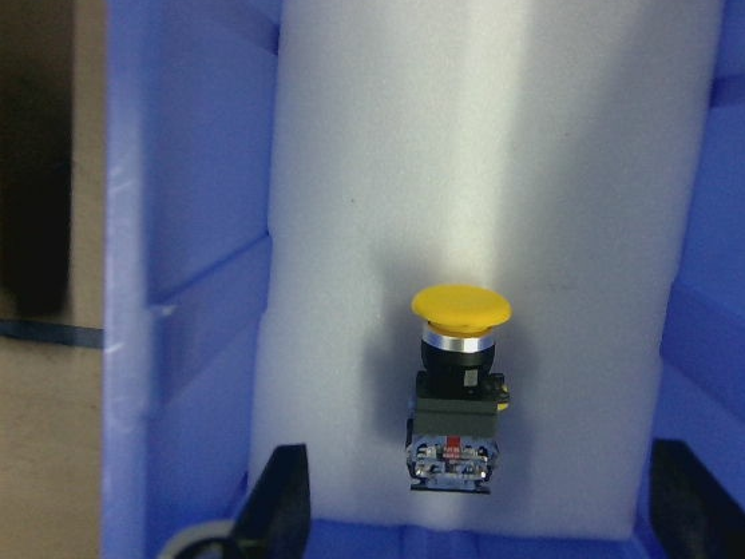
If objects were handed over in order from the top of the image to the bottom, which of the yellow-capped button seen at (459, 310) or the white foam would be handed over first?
the white foam

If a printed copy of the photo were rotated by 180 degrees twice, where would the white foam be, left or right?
right

